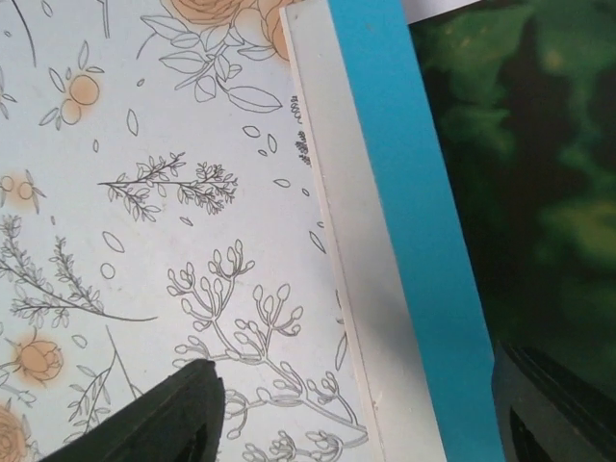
Depth of the spot at [603, 314] from the viewer? Answer: 11.7 cm
distance the spot at [404, 239] and the spot at [330, 259] Answer: 3.4 cm
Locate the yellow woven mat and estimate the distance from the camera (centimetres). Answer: No yellow woven mat visible
